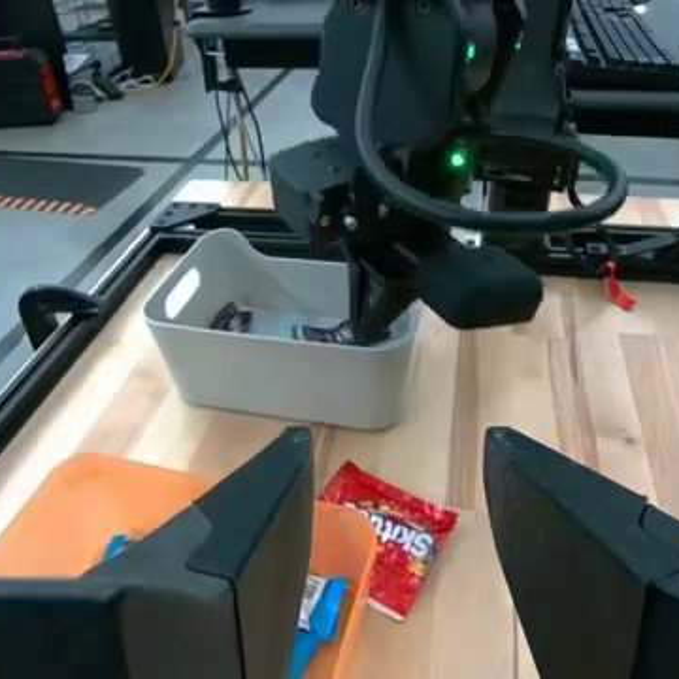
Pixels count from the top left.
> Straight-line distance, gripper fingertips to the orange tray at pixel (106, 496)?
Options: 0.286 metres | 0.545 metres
0.286 metres
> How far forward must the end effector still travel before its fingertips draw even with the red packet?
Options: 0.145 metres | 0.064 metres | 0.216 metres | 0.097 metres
0.216 metres
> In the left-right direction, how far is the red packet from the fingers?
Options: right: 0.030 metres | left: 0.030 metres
right: 0.030 metres
